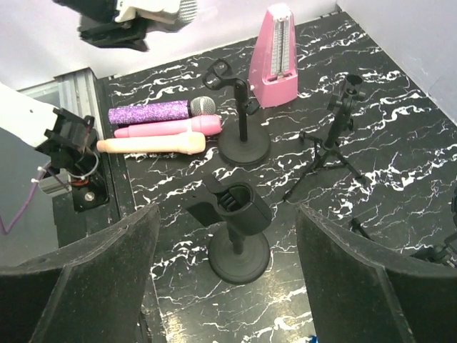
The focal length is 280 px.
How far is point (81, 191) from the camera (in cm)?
57.1
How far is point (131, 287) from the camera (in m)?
0.108
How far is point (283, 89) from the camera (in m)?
0.619
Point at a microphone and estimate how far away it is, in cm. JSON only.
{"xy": [202, 105], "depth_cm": 61.0}
